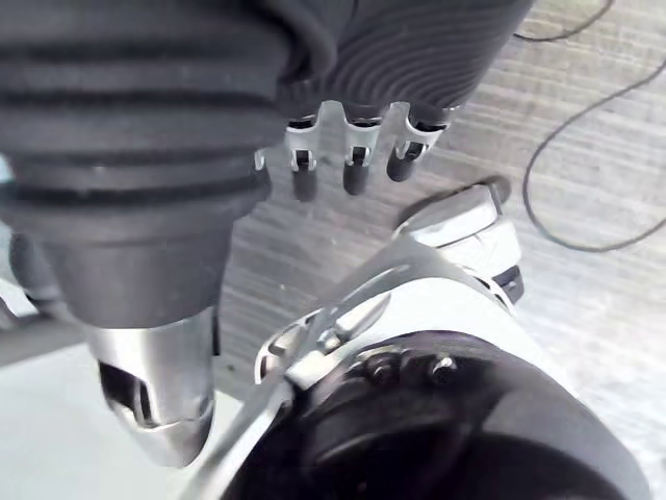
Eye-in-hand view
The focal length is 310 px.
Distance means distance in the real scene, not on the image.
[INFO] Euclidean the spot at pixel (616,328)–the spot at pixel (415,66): 65.0 centimeters.
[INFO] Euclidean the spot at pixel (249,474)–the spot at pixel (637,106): 69.5 centimeters.
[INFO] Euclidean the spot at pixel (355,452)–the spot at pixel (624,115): 65.9 centimeters.
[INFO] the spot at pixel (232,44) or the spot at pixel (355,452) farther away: The spot at pixel (355,452).
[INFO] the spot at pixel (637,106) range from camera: 47.1 centimeters.
